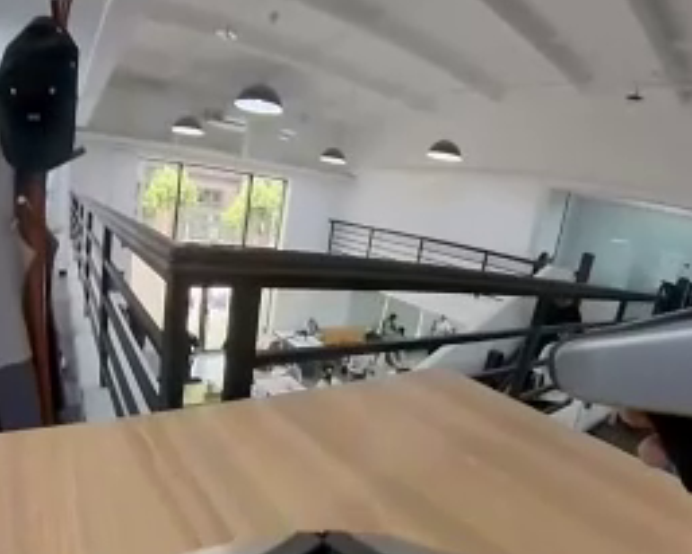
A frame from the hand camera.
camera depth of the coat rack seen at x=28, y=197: 66.3 cm.
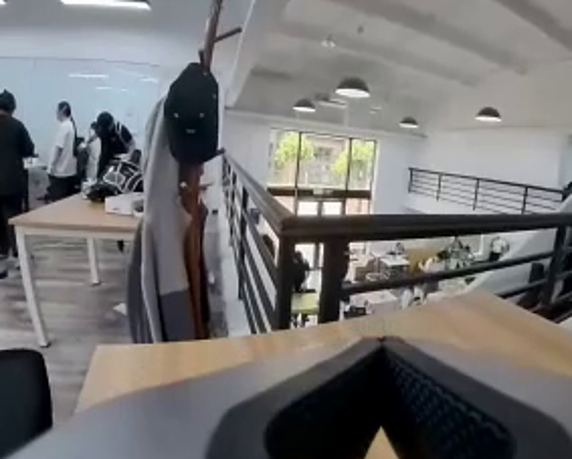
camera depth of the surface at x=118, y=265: 293.1 cm.
